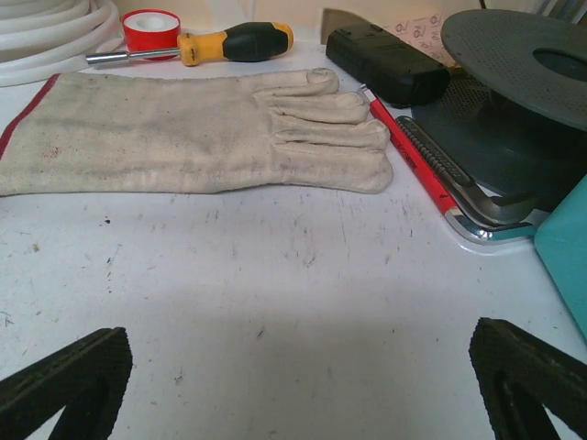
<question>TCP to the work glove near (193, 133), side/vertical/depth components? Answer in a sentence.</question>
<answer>In gripper coordinates, the offset from the fingertips to the work glove near (193, 133) is 6.6 centimetres to the left, 1.9 centimetres up and 15.5 centimetres forward.</answer>
